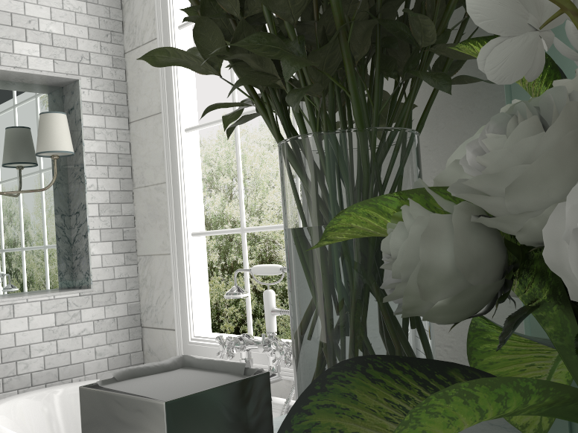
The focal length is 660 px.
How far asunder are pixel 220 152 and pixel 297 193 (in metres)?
10.8

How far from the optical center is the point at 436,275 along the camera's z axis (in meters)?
0.35

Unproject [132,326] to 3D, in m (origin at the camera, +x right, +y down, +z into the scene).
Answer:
(-0.84, 0.59, 3.55)

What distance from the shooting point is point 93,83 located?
3487 mm

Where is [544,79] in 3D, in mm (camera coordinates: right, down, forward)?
(153, -82, 393)

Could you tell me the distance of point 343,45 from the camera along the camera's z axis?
19.9 inches

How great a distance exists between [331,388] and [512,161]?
16 centimetres

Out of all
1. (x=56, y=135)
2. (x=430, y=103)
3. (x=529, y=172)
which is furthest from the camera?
(x=56, y=135)

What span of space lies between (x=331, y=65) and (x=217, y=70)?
13cm

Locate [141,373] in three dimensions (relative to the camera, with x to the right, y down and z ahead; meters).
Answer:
(-0.13, 0.14, 0.60)

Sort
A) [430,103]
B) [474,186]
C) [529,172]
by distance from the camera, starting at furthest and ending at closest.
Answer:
1. [430,103]
2. [474,186]
3. [529,172]

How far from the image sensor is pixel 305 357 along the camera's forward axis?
57 cm

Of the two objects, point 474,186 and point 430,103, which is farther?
point 430,103

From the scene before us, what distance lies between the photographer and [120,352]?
349cm

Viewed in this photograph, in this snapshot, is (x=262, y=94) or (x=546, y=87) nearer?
(x=546, y=87)

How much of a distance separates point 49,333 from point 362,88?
3013 mm

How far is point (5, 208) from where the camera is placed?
3.31 metres

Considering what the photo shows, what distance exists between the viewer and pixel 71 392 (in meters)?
2.98

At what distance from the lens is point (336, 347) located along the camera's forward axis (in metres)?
0.55

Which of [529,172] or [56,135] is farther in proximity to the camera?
[56,135]

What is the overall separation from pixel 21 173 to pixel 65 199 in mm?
266

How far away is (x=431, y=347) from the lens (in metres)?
0.57

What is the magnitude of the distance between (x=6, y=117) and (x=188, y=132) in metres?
0.94
